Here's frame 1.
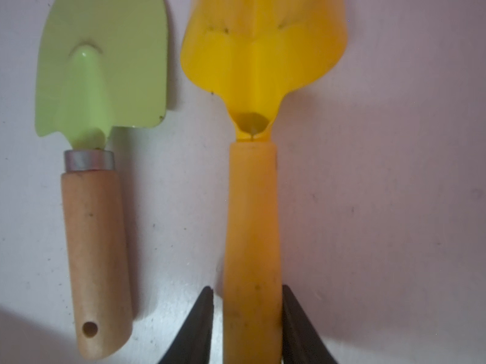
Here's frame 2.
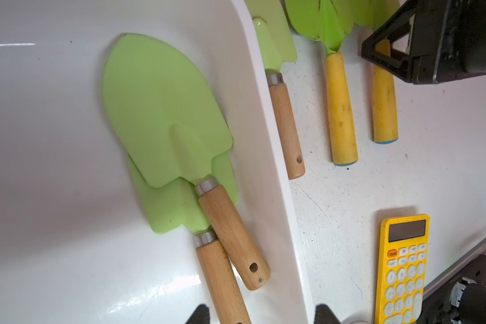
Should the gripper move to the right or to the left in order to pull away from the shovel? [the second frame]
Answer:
left
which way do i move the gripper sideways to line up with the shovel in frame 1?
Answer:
left
